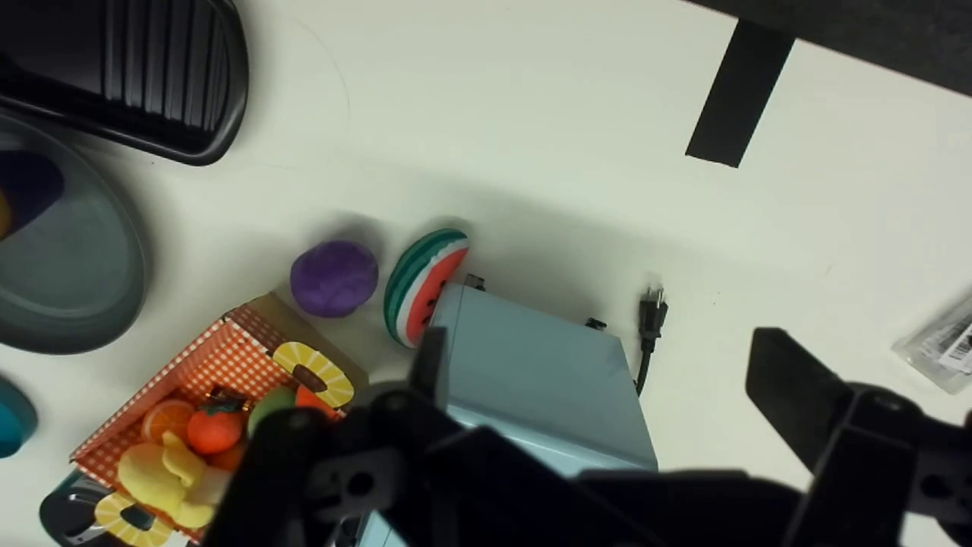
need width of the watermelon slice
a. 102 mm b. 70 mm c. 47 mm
c. 47 mm
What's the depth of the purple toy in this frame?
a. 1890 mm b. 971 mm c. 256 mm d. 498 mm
d. 498 mm
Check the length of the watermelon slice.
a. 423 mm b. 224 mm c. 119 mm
c. 119 mm
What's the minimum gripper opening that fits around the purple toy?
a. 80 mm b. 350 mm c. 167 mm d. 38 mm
a. 80 mm
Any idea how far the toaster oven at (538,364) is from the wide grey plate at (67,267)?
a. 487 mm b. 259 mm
a. 487 mm
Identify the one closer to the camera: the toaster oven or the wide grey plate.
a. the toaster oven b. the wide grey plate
a. the toaster oven
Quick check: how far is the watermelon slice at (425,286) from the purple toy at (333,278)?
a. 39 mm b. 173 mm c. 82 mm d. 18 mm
c. 82 mm
